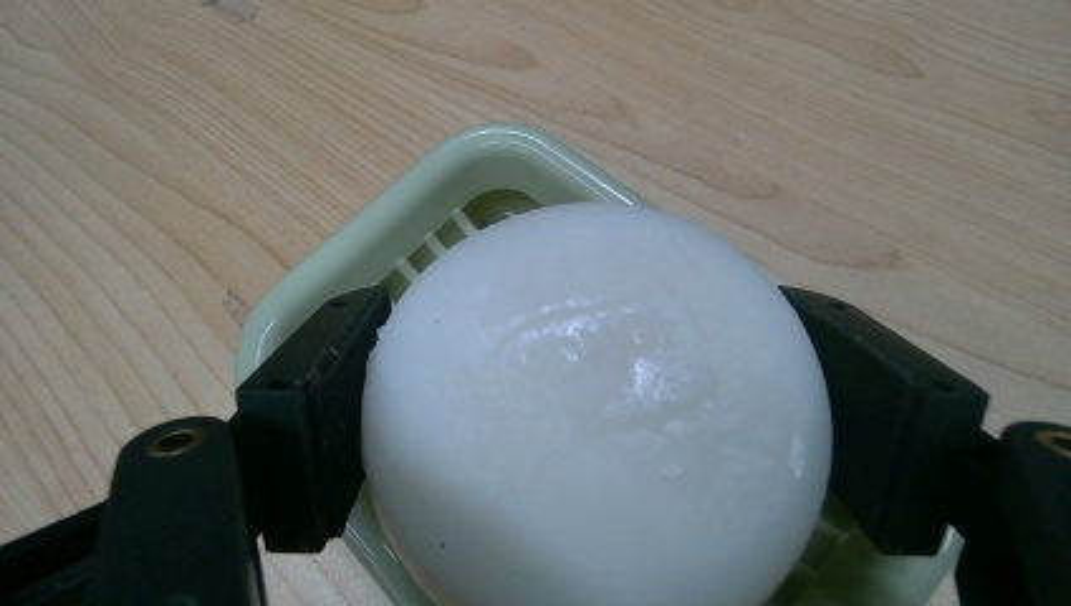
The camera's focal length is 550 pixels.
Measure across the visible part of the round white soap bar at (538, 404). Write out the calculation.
True size ≈ 6.4 cm
Edges: (364, 404), (827, 404)
Size in pixels = 827 - 364 = 463 px
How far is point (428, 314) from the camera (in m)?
0.078
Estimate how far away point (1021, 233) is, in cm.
13.5
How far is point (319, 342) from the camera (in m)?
0.078
